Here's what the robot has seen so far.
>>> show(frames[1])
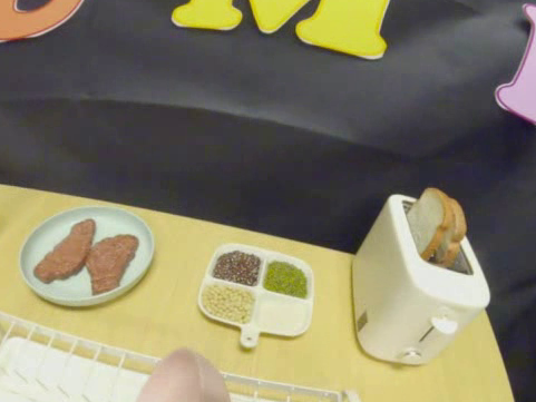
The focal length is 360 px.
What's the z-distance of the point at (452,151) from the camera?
59.8 cm

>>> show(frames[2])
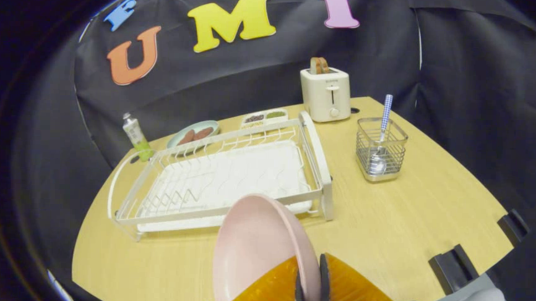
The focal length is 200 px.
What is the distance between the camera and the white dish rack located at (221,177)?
42.7 cm

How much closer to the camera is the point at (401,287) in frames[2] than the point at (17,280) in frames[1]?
28.0 cm

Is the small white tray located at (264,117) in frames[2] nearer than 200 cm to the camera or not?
Yes

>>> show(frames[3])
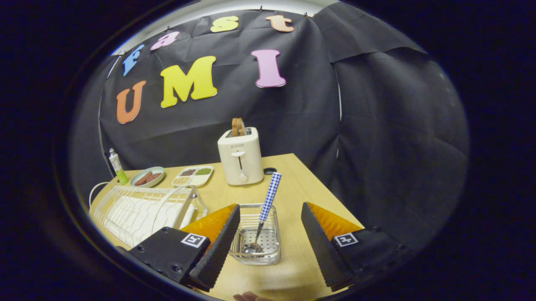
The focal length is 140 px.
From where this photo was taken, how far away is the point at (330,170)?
82.1 cm

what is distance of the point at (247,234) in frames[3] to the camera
19.8 cm

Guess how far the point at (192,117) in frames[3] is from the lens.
57.7 cm

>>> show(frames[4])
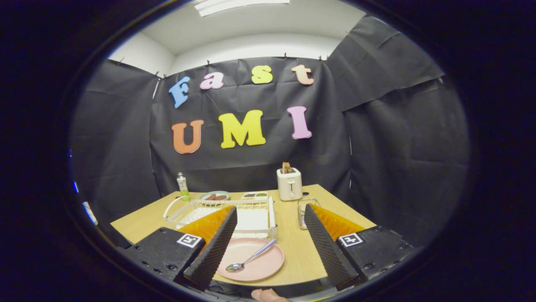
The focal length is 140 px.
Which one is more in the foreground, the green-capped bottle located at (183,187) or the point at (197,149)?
The green-capped bottle located at (183,187)

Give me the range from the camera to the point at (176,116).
90.1 cm

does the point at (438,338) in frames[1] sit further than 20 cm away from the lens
Yes

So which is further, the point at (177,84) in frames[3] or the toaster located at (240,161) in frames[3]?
The point at (177,84) in frames[3]

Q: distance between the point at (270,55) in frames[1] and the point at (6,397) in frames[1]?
64.0 cm

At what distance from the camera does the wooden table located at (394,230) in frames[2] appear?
22.0 cm

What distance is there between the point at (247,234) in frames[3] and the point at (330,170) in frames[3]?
75.6 cm

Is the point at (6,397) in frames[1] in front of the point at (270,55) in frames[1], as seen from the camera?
Yes

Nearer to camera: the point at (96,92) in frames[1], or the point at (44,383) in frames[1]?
The point at (44,383) in frames[1]

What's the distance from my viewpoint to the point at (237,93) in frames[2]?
82.1 cm

